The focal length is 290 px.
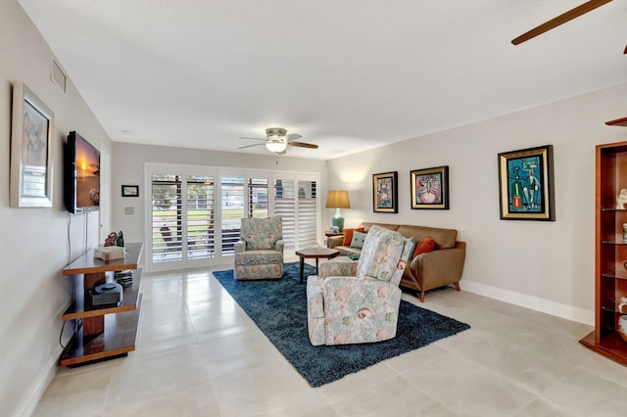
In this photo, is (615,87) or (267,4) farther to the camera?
(615,87)

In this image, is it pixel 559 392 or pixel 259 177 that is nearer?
pixel 559 392

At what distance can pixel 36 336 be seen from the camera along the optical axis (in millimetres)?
1866

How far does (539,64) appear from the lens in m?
2.37

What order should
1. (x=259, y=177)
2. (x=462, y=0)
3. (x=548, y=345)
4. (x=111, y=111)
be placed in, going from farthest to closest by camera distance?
(x=259, y=177) > (x=111, y=111) > (x=548, y=345) > (x=462, y=0)

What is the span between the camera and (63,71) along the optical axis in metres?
2.39

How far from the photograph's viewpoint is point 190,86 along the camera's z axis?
2.75 m

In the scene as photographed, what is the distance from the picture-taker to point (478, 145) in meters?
3.97

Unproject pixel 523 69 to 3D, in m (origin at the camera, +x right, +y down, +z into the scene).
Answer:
(1.77, -1.18, 2.45)

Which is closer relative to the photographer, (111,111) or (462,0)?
(462,0)

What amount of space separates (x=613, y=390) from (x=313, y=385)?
6.62 feet

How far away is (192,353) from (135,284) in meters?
1.09

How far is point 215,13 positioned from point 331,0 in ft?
2.24

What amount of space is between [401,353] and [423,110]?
269 centimetres

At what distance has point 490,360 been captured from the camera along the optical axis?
7.61 feet

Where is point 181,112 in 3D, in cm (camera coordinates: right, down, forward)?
(-158, -116, 349)

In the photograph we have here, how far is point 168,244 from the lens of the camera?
17.7 feet

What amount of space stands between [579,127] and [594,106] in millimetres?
223

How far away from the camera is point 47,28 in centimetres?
186

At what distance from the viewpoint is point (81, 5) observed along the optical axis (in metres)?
1.63

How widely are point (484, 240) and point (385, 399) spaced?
2.88 meters

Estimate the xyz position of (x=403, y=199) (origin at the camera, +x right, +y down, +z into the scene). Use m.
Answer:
(1.59, -0.17, 5.15)

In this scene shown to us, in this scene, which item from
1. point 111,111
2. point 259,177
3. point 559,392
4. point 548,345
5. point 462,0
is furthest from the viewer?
point 259,177
